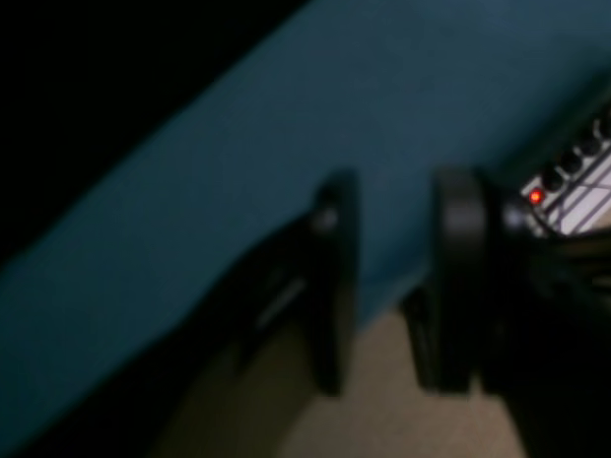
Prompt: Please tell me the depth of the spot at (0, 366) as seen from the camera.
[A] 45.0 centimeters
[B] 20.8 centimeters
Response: B

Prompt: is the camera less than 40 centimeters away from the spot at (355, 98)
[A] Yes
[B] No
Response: A

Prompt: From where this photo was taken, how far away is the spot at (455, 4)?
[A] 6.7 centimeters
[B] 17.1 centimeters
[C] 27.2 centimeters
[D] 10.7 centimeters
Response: B

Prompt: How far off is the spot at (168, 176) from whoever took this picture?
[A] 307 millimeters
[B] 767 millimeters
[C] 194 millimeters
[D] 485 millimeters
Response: C

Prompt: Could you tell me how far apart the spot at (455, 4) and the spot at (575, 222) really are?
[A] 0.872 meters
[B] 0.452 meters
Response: A

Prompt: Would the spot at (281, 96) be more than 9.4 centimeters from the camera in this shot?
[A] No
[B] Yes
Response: B

